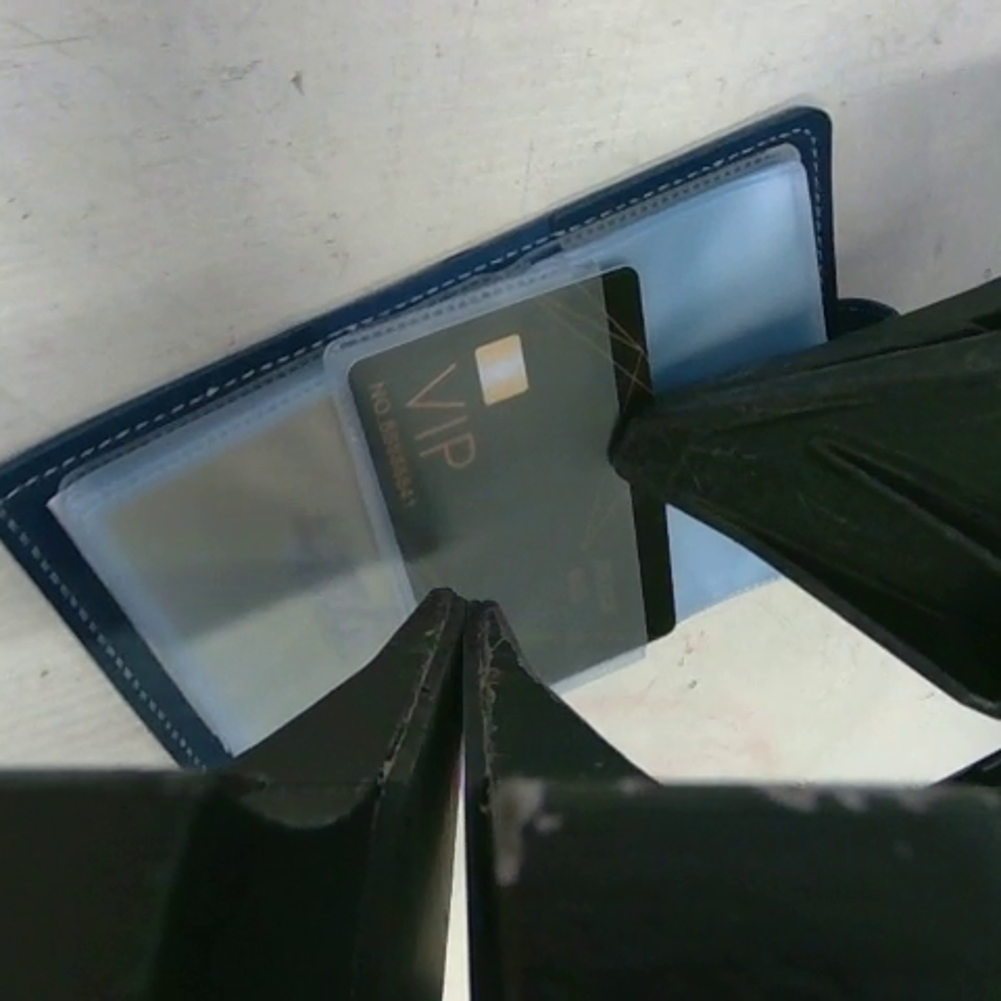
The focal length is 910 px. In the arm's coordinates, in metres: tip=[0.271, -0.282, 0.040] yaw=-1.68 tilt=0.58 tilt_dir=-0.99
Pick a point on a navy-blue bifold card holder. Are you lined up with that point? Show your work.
Navy-blue bifold card holder: pixel (361, 468)
Going straight down, the gripper lands at: (417, 552)
Offset right in the image ≈ -0.009 m
Offset up in the image ≈ 0.018 m
Image right, in the arm's axes = (cos(yaw), sin(yaw)) = (cos(-1.68), sin(-1.68)) = (-0.109, -0.994)
Image up, in the arm's axes = (-sin(yaw), cos(yaw)) = (0.994, -0.109)
Move = offset right * image right + offset up * image up = -0.009 * (-0.109, -0.994) + 0.018 * (0.994, -0.109) = (0.019, 0.007) m
Goal = tip + move = (0.271, -0.282) + (0.019, 0.007) = (0.290, -0.275) m
Length of the move = sqrt(0.019^2 + 0.007^2) = 0.02025 m
Lined up (within 0.02 m)? 0.02025 >= 0.02, so no
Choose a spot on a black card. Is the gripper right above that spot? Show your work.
Black card: pixel (491, 401)
Going straight down, the gripper lands at: (417, 552)
Offset right in the image ≈ 0.015 m
Offset up in the image ≈ 0.027 m
Image right, in the arm's axes = (cos(yaw), sin(yaw)) = (cos(-1.68), sin(-1.68)) = (-0.109, -0.994)
Image up, in the arm's axes = (-sin(yaw), cos(yaw)) = (0.994, -0.109)
Move = offset right * image right + offset up * image up = 0.015 * (-0.109, -0.994) + 0.027 * (0.994, -0.109) = (0.025, -0.018) m
Goal = tip + move = (0.271, -0.282) + (0.025, -0.018) = (0.296, -0.300) m
Length of the move = sqrt(0.025^2 + (-0.018)^2) = 0.031 m
Lined up (within 0.02 m)? 0.031 >= 0.02, so no
